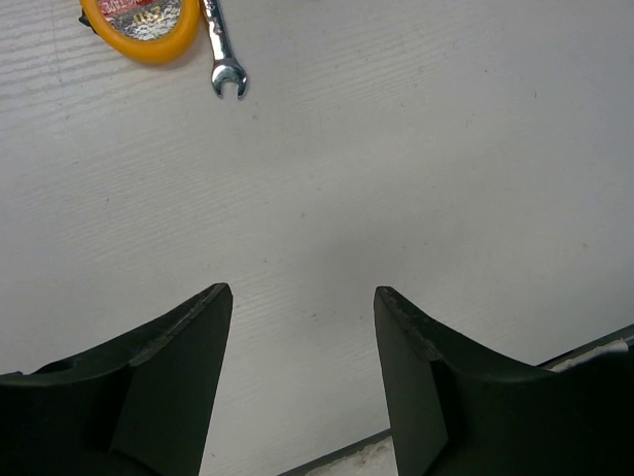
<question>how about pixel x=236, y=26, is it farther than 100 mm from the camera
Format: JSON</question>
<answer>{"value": true}</answer>
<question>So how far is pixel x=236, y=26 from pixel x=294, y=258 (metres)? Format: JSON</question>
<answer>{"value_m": 0.143}</answer>
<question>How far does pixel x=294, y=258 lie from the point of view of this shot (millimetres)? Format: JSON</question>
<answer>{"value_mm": 270}</answer>
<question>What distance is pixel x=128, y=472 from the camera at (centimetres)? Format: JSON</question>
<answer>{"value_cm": 7.3}</answer>
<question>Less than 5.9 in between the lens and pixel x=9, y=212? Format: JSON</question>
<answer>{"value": false}</answer>
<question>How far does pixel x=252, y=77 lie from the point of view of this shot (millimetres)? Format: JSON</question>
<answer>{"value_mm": 238}</answer>
